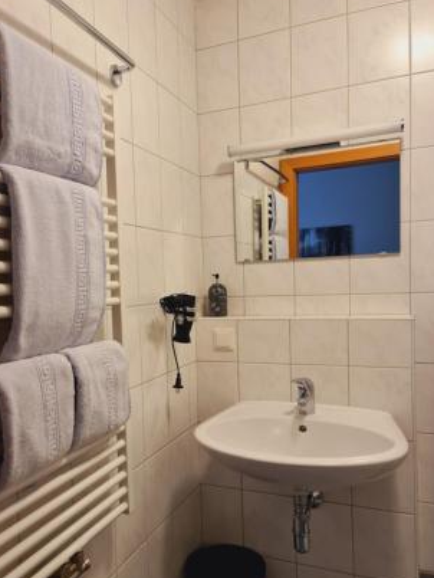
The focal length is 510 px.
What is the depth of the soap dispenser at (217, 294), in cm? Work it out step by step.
Endpoints: (217, 272), (217, 317)
Physical size ≈ 18.0 cm
Size in the image = 317 - 272 = 45 px
Distance = focal length * physical size / size in the image = 510 * 18.0 / 45 = 204.0 cm
